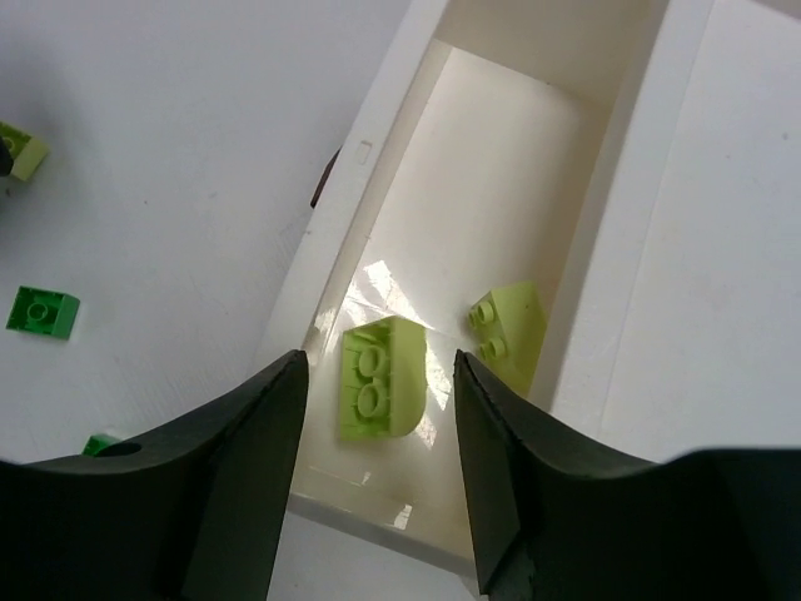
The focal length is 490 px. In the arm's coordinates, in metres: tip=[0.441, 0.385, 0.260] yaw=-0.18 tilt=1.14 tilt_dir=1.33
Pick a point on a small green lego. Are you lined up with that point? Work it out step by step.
Small green lego: pixel (382, 387)
Spot straight below the gripper: (368, 378)
Offset right in the image ≈ 0.006 m
Offset up in the image ≈ -0.003 m
Image right, in the arm's axes = (cos(yaw), sin(yaw)) = (cos(-0.18), sin(-0.18)) = (0.984, -0.179)
Image up, in the arm's axes = (-sin(yaw), cos(yaw)) = (0.179, 0.984)
Move = offset right · image right + offset up · image up = 0.006 · (0.984, -0.179) + (-0.003) · (0.179, 0.984) = (0.005, -0.004) m
Goal = tip + move = (0.441, 0.385) + (0.005, -0.004) = (0.446, 0.381) m
Length of the move = √(0.005² + (-0.004)²) = 0.006 m
Lined up (within 0.02 m)? 0.006 < 0.02, so yes
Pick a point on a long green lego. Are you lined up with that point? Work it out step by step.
Long green lego: pixel (29, 150)
Spot straight below the gripper: (368, 378)
Offset right in the image ≈ -0.249 m
Offset up in the image ≈ 0.182 m
Image right, in the arm's axes = (cos(yaw), sin(yaw)) = (cos(-0.18), sin(-0.18)) = (0.984, -0.179)
Image up, in the arm's axes = (-sin(yaw), cos(yaw)) = (0.179, 0.984)
Move = offset right · image right + offset up · image up = -0.249 · (0.984, -0.179) + 0.182 · (0.179, 0.984) = (-0.212, 0.224) m
Goal = tip + move = (0.441, 0.385) + (-0.212, 0.224) = (0.229, 0.609) m
Length of the move = √((-0.212)² + 0.224²) = 0.308 m
Lined up (within 0.02 m)? 0.308 ≥ 0.02, so no
